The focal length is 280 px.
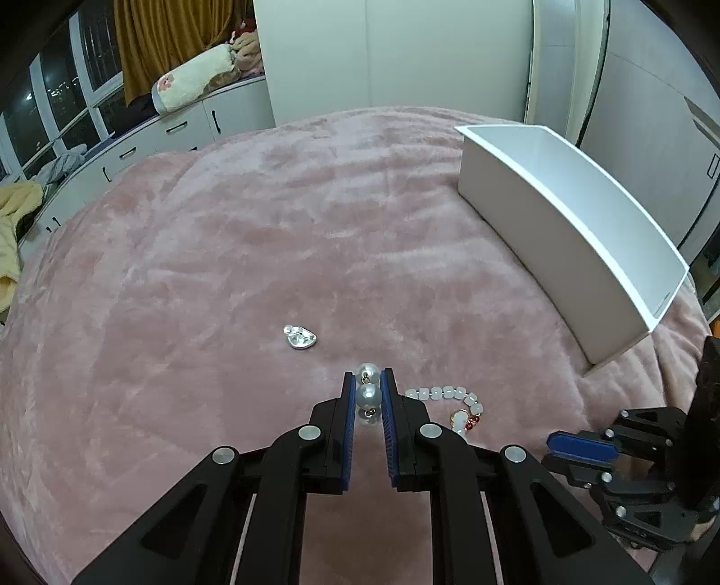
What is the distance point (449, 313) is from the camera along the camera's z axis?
24.0 centimetres

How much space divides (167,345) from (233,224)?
0.17 meters

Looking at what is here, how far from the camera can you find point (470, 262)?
10.68 inches

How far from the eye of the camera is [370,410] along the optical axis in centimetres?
11.5

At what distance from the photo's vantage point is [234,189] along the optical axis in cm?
36.4

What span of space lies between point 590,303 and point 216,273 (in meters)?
0.37

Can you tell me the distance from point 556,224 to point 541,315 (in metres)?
0.09

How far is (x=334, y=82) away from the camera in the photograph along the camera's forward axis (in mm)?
834

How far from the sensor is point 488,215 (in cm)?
30.3

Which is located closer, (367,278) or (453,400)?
(453,400)

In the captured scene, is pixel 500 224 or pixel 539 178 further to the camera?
pixel 539 178

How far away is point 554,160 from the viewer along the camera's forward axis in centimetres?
30.2

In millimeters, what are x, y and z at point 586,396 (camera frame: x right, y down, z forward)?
(211, 92, 178)

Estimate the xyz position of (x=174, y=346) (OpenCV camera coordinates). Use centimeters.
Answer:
(-17.5, 4.8, 21.5)

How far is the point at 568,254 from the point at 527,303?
0.07 metres

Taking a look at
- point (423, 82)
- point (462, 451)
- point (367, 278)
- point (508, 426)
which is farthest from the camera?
point (423, 82)

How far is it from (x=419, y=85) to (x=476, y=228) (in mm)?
1083

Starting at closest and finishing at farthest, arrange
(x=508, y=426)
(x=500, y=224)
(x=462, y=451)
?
(x=462, y=451), (x=508, y=426), (x=500, y=224)

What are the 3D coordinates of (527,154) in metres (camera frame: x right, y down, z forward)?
(0.253, -0.215, 0.328)

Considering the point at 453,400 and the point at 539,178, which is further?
the point at 539,178

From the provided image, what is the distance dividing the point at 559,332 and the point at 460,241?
14.4 cm

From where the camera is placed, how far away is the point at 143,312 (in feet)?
0.76

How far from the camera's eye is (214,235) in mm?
303
